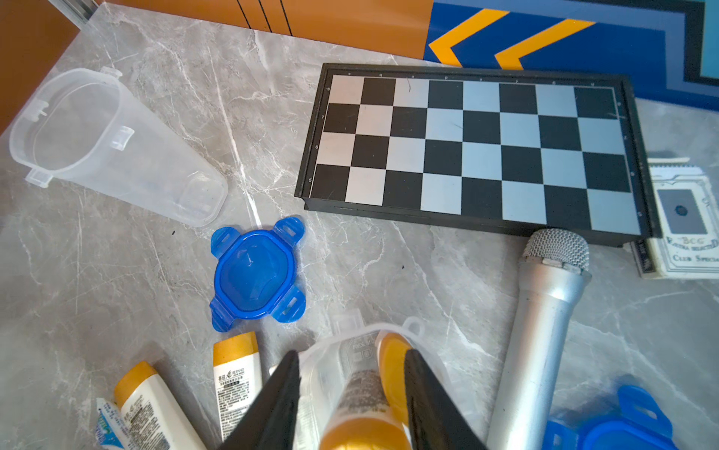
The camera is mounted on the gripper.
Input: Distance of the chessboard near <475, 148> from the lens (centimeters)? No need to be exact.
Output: 24
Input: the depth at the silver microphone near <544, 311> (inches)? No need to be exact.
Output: 8
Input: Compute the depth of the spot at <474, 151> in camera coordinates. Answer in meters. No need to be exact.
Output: 0.24
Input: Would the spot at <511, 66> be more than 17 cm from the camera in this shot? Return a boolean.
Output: true
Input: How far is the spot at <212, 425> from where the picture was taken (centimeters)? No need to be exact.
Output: 23
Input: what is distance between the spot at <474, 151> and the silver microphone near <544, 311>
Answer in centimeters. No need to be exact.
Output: 14
